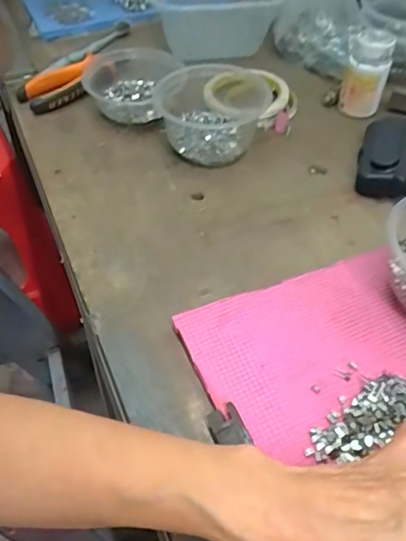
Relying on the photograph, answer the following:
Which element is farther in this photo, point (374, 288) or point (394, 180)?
point (394, 180)

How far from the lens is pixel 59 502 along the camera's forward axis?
0.265 m

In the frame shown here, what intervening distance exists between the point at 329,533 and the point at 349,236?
29.1 cm

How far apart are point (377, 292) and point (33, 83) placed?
1.509 feet

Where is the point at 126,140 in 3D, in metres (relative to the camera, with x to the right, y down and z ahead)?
(-0.083, -0.142, 0.566)

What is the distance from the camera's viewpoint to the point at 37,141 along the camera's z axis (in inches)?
22.17

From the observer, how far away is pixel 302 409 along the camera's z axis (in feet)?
1.176

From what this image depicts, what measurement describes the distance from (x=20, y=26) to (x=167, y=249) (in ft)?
1.649

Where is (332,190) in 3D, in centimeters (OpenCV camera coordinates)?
(12.7, -7.8, 52.4)

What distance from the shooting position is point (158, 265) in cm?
44.9

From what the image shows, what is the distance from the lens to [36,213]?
97.6 cm

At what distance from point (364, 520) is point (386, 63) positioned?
0.473 metres

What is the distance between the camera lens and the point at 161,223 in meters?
0.482

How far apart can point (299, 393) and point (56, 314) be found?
2.926ft

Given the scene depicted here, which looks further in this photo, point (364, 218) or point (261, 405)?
point (364, 218)

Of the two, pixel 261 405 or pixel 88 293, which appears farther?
pixel 88 293

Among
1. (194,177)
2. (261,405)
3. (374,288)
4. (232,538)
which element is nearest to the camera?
(232,538)

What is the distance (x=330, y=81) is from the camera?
66.5 centimetres

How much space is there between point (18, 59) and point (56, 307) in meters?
0.573

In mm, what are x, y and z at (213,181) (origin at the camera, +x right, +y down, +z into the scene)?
(10, -90, 530)

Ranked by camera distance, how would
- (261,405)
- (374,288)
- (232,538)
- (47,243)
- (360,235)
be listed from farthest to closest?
(47,243)
(360,235)
(374,288)
(261,405)
(232,538)

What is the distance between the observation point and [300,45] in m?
0.684

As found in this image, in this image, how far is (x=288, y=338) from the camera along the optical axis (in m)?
0.399
